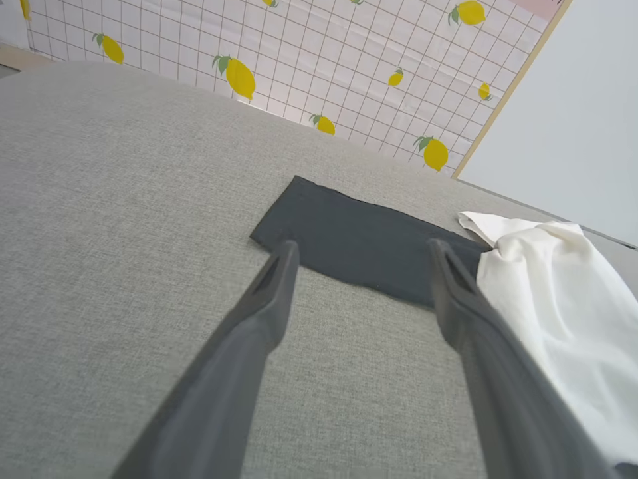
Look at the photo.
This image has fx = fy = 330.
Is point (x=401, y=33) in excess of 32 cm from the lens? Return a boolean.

true

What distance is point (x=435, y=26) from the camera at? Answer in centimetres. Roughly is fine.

73 cm

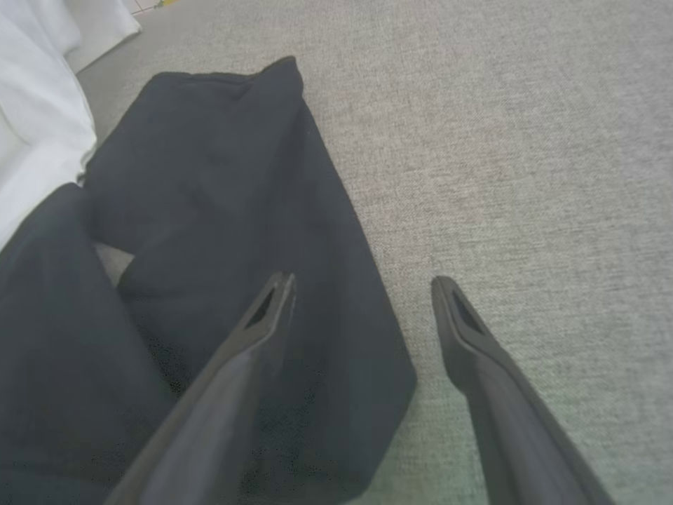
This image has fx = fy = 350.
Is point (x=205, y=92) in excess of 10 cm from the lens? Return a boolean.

true

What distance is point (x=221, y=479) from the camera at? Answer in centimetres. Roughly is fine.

6 cm

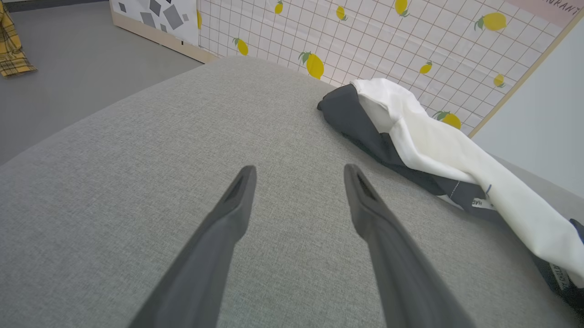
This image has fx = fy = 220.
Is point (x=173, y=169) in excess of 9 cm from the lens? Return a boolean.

true

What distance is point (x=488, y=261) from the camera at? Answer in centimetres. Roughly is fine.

21 cm

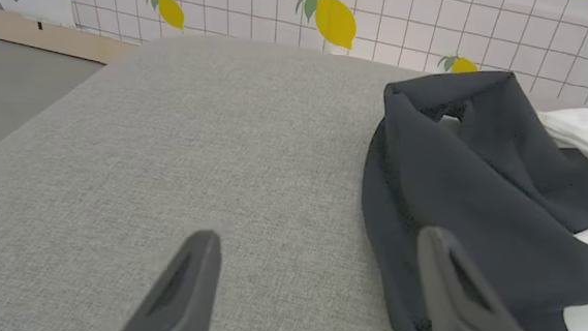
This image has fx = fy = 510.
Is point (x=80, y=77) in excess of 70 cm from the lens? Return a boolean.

true

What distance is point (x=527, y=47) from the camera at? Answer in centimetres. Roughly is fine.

89 cm

